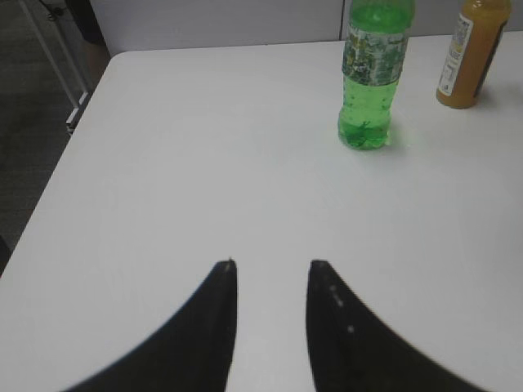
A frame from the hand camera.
1. Passing an item from the spot of the sprite bottle at pixel x=378, y=22 to the spot of the orange juice bottle at pixel x=482, y=20, which image direction does it move: left or right?
Options: right | left
right
2. Does the orange juice bottle at pixel x=482, y=20 sit sideways between the sprite bottle at pixel x=378, y=22 and the image's left edge?
Options: yes | no
no
